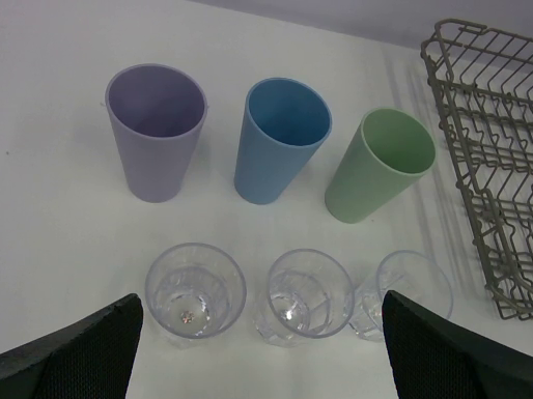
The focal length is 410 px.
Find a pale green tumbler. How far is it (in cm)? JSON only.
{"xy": [382, 167], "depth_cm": 39.4}
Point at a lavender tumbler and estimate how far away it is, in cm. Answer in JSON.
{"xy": [156, 129], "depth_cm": 43.0}
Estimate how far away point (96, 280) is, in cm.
40.4
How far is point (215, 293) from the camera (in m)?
0.407
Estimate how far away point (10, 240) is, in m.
0.397
